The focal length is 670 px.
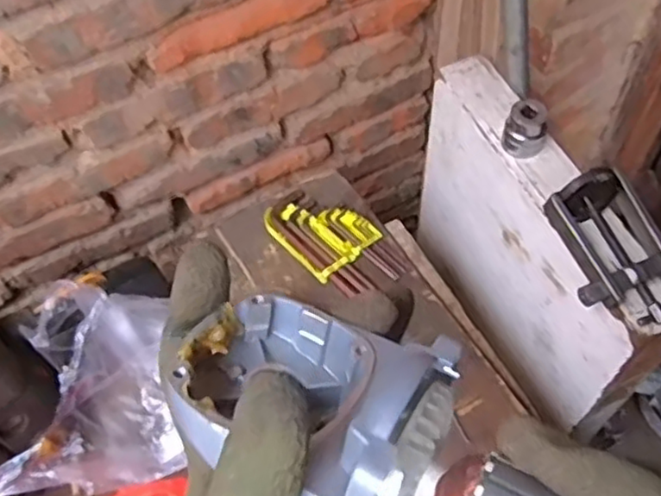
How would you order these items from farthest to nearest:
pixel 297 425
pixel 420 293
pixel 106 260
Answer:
pixel 106 260 > pixel 420 293 > pixel 297 425

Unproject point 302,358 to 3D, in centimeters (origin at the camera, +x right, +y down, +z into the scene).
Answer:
(-1.2, 4.8, 28.8)

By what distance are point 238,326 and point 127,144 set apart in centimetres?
60.1

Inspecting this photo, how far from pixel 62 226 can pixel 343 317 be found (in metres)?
0.69

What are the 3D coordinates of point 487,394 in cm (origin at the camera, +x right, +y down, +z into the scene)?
(14.8, 13.8, 62.5)

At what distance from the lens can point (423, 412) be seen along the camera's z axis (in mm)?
227

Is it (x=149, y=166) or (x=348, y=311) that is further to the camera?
(x=149, y=166)

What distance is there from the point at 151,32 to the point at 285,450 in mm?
617

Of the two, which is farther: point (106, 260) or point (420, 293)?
point (106, 260)

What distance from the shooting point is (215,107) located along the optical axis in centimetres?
83.7

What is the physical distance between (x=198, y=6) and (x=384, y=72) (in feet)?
0.97

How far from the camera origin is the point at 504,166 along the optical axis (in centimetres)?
64.8

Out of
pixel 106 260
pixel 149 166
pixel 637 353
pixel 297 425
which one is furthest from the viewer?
pixel 106 260

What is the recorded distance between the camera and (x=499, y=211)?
700 millimetres

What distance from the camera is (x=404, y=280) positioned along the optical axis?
70.8 cm

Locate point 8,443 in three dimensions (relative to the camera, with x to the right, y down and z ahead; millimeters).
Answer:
(-280, 170, 584)

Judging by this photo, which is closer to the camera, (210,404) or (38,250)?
(210,404)

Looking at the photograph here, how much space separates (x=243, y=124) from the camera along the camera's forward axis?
0.88 m

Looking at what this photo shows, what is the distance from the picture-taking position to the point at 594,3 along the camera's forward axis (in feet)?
2.38

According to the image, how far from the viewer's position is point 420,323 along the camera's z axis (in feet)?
2.22

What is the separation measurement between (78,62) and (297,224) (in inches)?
11.31

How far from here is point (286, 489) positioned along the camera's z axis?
0.20 m

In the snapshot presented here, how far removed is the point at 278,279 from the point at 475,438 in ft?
0.88
